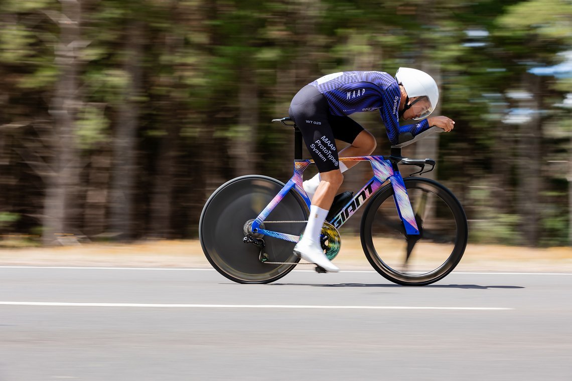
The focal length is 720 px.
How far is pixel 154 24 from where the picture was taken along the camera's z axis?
1258 cm

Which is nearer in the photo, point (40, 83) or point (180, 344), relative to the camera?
point (180, 344)

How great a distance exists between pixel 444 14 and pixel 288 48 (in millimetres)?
2632

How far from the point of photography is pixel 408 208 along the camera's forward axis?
587cm

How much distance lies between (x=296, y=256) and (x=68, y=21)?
792 centimetres

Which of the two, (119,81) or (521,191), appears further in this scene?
(521,191)

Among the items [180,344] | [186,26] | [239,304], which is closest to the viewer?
[180,344]

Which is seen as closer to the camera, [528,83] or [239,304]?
[239,304]

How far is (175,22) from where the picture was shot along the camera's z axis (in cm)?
1258

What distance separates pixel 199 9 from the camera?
12.3 metres

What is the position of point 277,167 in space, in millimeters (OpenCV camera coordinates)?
(-164, -462, 14266)

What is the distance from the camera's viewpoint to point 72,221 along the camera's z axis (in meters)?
13.0

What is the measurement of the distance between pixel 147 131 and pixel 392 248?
31.3 ft

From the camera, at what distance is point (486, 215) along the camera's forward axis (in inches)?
593

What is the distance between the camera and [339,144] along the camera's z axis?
884 centimetres

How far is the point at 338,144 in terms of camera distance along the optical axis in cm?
907

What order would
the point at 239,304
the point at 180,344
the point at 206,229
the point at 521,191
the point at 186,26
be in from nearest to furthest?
1. the point at 180,344
2. the point at 239,304
3. the point at 206,229
4. the point at 186,26
5. the point at 521,191

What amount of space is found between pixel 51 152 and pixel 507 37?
8942 mm

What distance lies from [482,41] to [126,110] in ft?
21.2

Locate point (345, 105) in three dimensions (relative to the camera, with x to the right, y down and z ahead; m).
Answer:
(0.46, -0.66, 5.60)

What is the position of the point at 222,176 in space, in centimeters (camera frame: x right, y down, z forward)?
(-140, -31, 1582)

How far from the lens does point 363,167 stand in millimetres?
10719

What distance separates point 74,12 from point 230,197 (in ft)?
24.4
